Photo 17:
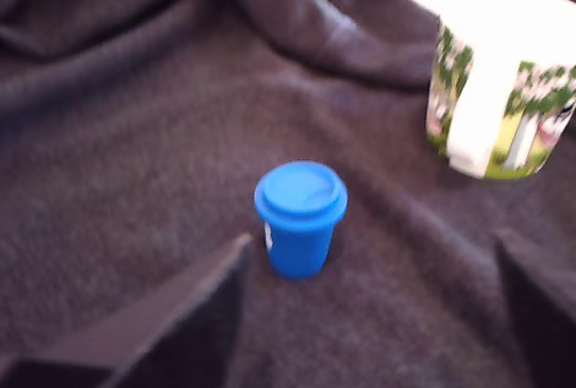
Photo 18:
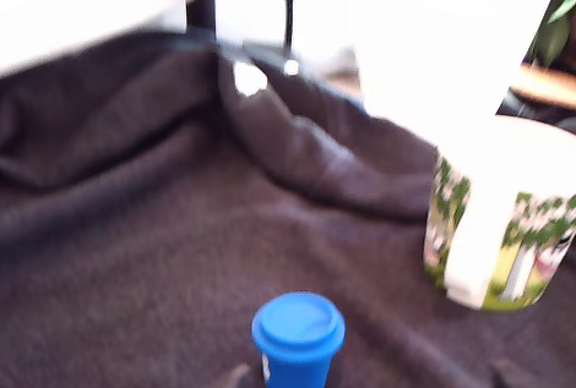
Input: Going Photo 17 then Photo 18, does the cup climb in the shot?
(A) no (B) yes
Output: A
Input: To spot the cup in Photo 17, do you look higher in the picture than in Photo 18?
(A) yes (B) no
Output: A
